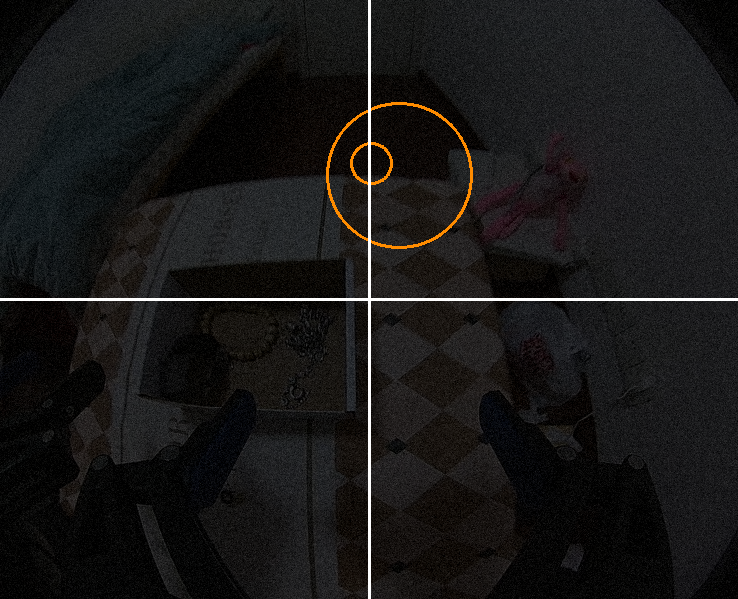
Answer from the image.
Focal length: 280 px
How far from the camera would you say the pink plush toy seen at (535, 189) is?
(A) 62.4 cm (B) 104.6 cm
A
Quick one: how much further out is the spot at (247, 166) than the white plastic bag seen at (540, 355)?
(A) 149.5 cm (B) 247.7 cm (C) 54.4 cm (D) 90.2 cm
C
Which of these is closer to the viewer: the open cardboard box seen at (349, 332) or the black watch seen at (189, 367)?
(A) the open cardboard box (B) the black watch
A
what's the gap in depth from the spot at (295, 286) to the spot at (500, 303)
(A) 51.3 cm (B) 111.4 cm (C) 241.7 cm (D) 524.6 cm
A
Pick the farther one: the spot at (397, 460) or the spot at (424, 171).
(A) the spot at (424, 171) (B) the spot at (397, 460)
A
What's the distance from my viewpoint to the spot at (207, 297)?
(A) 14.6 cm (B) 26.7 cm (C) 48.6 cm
B
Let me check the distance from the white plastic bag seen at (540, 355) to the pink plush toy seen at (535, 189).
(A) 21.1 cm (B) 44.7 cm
B
